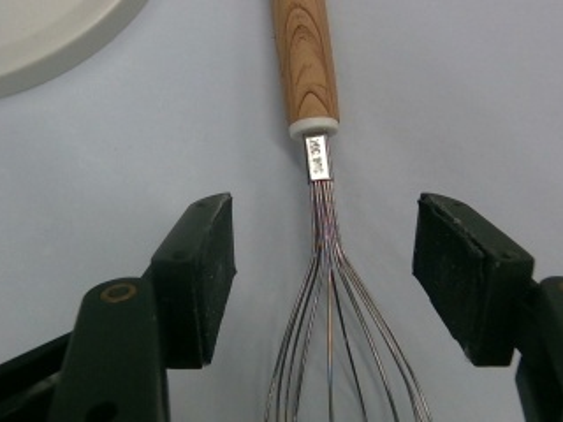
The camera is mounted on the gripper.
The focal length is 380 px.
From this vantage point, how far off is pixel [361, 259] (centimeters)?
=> 16.1 centimeters
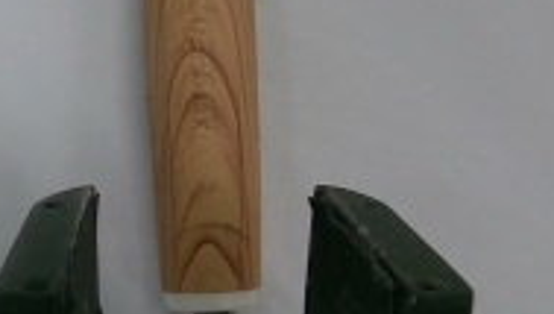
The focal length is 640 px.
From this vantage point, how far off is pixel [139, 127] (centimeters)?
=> 14.4 centimeters
